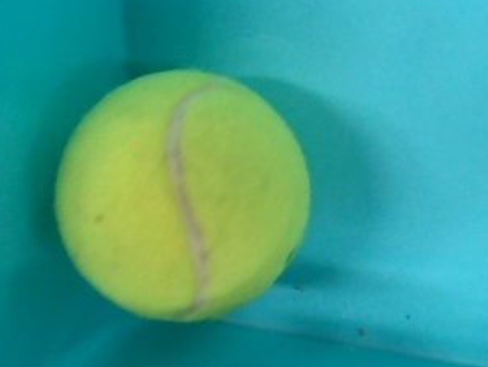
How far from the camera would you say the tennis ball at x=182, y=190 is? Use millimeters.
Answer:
The depth is 143 millimeters.
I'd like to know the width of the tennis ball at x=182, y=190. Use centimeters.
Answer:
Looks like 6.1 centimeters.
